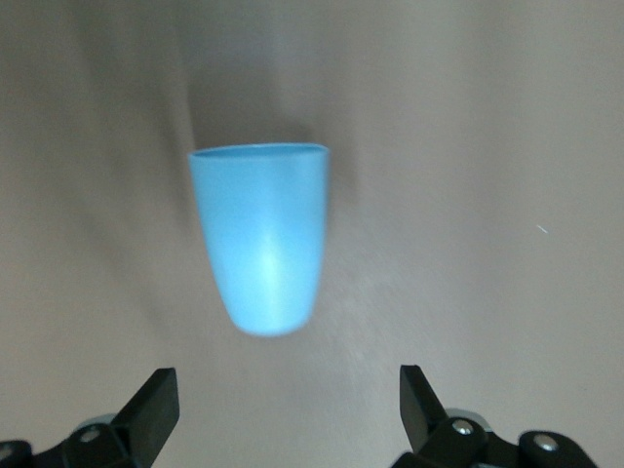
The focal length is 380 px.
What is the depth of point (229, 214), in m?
0.184
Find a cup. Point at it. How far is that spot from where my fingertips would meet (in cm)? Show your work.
Where the fingertips would meet: at (289, 372), depth ≈ 16.4 cm
Cup: at (260, 194), depth ≈ 17.9 cm
Forward = object depth − fingertip depth = 17.9 − 16.4 = 1.5 cm
Right of the fingertips ≈ -1.5 cm
Down from the fingertips ≈ -7.9 cm
Straight-line distance = √(forward² + right² + down²) = √(1.5² + (-1.5)² + (-7.9)²) = 8.2 cm
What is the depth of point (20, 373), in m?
0.280
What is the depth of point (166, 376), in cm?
13.9
